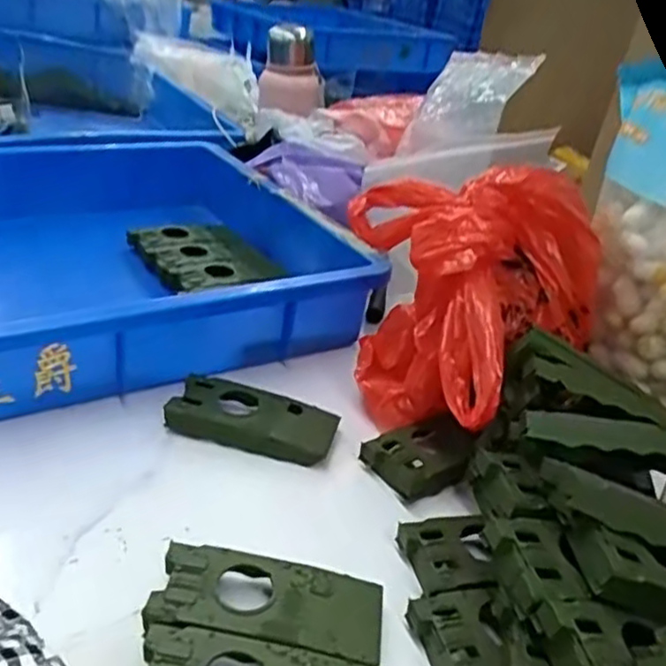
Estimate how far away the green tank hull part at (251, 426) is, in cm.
45.3
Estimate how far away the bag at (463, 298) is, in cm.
45.8
